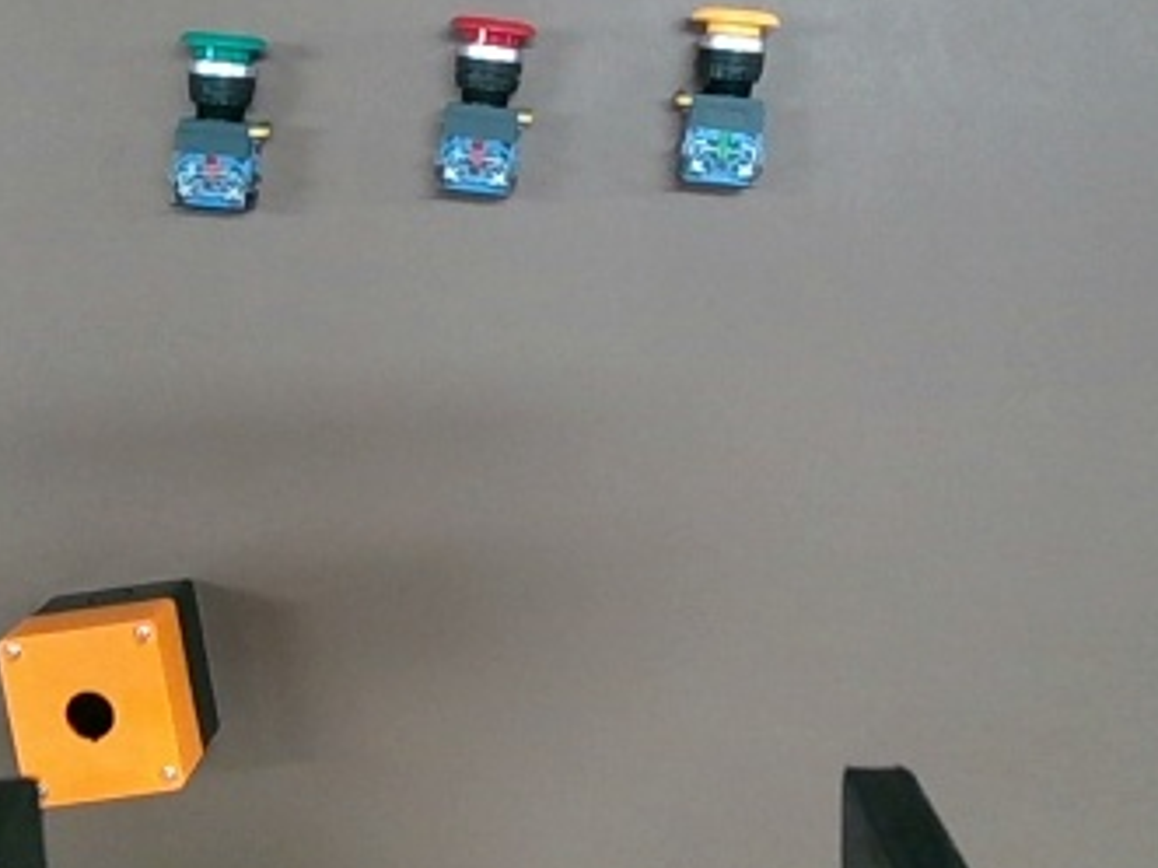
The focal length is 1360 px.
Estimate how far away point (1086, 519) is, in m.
0.633
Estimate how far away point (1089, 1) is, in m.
0.609
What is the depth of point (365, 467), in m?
0.640
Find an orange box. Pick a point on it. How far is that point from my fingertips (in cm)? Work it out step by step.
Where the fingertips would meet: pixel (444, 796), depth ≈ 16.4 cm
Orange box: pixel (110, 694), depth ≈ 58.7 cm
Forward = object depth - fingertip depth = 58.7 - 16.4 = 42.3 cm
Right of the fingertips ≈ -17.3 cm
Down from the fingertips ≈ 11.1 cm
Distance = √(forward² + right² + down²) = √(42.3² + (-17.3)² + 11.1²) = 47.0 cm
